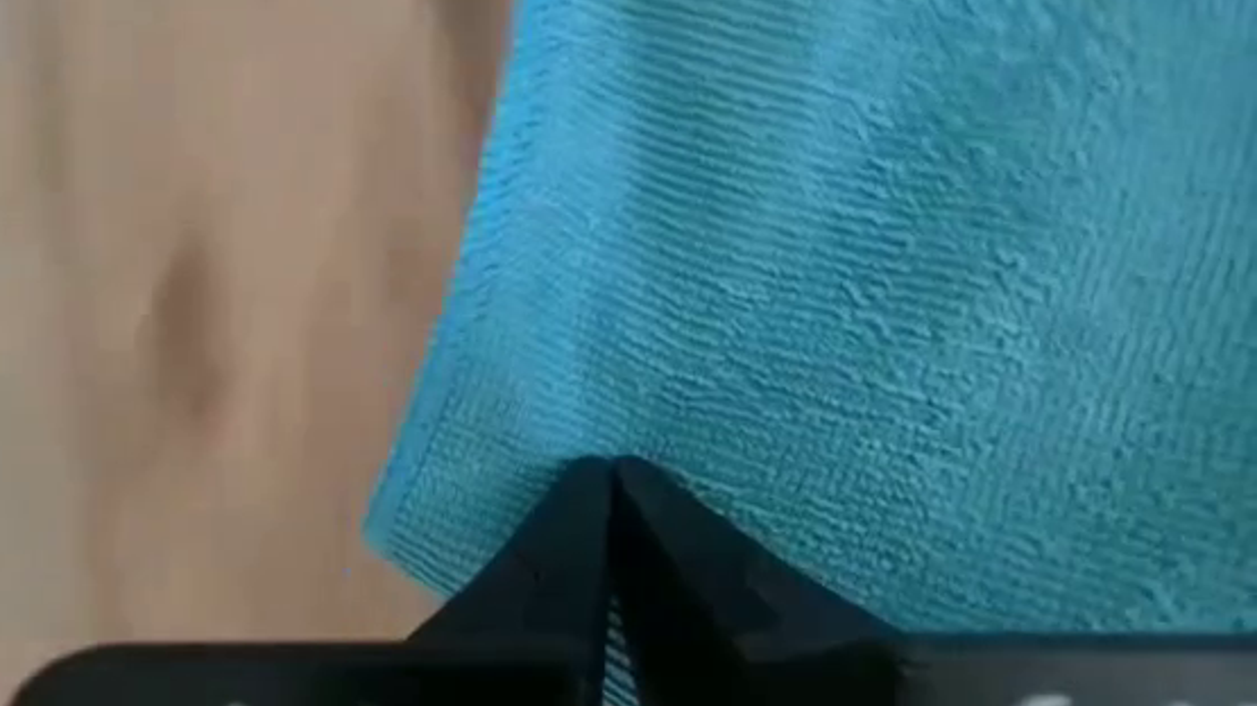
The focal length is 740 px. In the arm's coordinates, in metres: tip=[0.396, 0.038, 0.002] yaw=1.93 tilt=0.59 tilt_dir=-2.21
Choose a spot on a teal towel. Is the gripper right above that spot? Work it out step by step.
Teal towel: at (857, 281)
Where the gripper would land: (623, 484)
Gap right in the image ~ 0.036 m
Gap up in the image ~ 0.029 m
Image right, in the arm's axes = (cos(yaw), sin(yaw)) = (cos(1.93), sin(1.93)) = (-0.352, 0.936)
Image up, in the arm's axes = (-sin(yaw), cos(yaw)) = (-0.936, -0.352)
Move = gap right * image right + gap up * image up = 0.036 * (-0.352, 0.936) + 0.029 * (-0.936, -0.352) = (-0.040, 0.023) m
Goal = tip + move = (0.396, 0.038) + (-0.040, 0.023) = (0.356, 0.061) m
Length of the move = sqrt((-0.040)**2 + 0.023**2) = 0.046 m
Lined up (within 0.02 m)? 0.046 >= 0.02, so no
